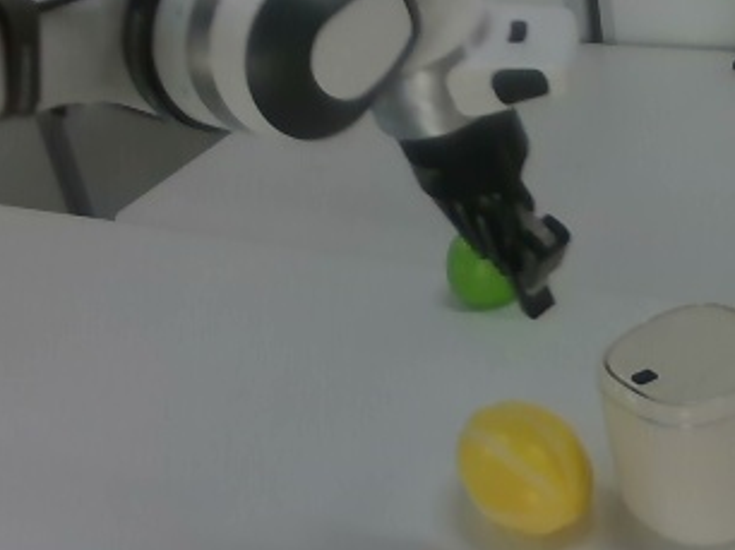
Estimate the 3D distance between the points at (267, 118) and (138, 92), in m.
0.096
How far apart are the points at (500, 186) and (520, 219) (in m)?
0.027
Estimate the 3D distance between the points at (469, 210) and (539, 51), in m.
0.144
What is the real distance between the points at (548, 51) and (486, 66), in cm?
3.6
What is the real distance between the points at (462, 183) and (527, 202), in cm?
4.6
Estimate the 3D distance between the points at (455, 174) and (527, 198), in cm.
5.1
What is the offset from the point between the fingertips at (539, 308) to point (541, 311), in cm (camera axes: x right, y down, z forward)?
0.2, 0.2, -1.7
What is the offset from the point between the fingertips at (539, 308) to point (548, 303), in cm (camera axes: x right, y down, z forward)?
0.7, -0.3, -1.6
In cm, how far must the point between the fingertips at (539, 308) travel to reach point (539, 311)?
1.9
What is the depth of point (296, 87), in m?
0.728
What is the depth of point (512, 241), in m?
0.924
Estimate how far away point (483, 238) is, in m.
0.949
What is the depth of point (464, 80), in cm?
82.3
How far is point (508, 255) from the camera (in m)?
0.939
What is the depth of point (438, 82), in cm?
82.3
